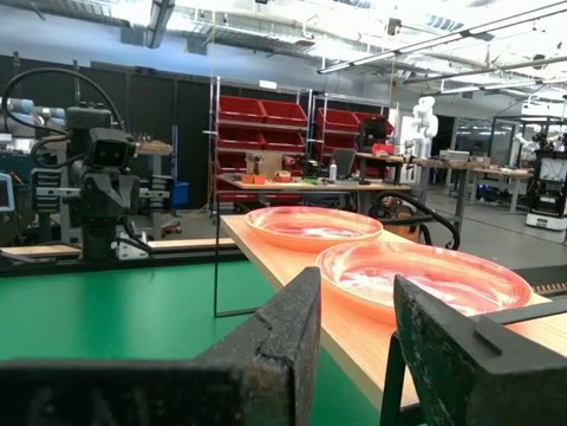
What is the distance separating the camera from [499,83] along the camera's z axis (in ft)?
16.19

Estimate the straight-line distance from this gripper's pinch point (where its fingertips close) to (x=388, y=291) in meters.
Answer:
0.19

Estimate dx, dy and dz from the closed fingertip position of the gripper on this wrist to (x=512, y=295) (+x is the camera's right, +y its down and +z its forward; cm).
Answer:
(14.4, 4.0, 15.3)

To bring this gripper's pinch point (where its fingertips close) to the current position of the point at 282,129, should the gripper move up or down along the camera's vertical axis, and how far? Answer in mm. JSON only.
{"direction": "up", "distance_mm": 980}

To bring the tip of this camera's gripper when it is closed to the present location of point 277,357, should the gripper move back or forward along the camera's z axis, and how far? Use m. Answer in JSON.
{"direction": "back", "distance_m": 0.048}

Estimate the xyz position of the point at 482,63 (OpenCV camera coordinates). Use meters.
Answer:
(2.645, -1.987, 4.862)

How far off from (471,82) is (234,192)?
3.71 meters

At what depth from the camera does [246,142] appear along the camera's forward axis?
435.2cm

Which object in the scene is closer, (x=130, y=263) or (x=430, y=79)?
(x=130, y=263)

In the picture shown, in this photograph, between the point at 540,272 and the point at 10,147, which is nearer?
the point at 10,147

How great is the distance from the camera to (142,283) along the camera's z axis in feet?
2.12

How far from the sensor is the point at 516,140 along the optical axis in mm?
4961

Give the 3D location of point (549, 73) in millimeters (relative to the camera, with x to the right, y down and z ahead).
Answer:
(3526, -1841, 4758)

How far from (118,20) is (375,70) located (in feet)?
10.84

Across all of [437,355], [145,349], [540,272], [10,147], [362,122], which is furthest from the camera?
[362,122]

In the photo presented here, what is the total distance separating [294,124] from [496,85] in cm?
286.4

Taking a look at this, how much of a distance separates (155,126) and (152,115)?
123 mm

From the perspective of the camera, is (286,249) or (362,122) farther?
(362,122)

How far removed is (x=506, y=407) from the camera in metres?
0.05

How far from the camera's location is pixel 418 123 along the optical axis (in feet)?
11.10

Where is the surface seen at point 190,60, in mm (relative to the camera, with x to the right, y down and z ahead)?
(-1171, -1935, 4991)

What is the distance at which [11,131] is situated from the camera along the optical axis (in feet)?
7.77

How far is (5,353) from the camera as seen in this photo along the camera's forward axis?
1.444ft

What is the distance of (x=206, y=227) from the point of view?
156.18 inches

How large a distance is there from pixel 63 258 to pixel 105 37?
4947 millimetres

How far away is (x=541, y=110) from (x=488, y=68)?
101.4cm

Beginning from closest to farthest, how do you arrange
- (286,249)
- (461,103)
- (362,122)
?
(286,249)
(362,122)
(461,103)
